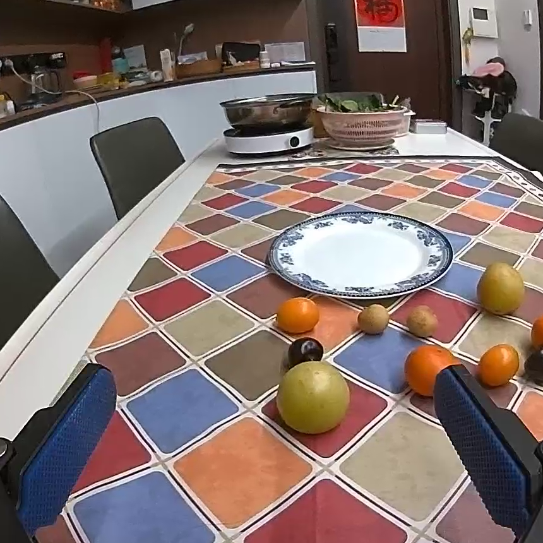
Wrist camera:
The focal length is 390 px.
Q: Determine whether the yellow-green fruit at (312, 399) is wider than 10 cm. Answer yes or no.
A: no
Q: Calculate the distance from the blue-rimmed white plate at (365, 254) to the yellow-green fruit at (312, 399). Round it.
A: Looks like 27 cm.
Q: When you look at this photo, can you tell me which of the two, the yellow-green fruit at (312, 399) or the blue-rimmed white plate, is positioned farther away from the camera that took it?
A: The blue-rimmed white plate lies farther out.
